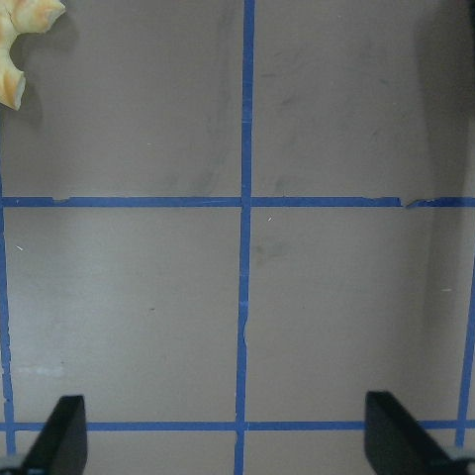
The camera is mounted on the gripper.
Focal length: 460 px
I need to move sideways to line up with the croissant near (x=7, y=19), and the move is 0.172 meters left.
According to the wrist camera, the croissant near (x=7, y=19) sits relative to the claw's center line at 0.227 meters up.
Measured along the approach axis, the fingertips are short of the croissant near (x=7, y=19) by 0.262 meters.
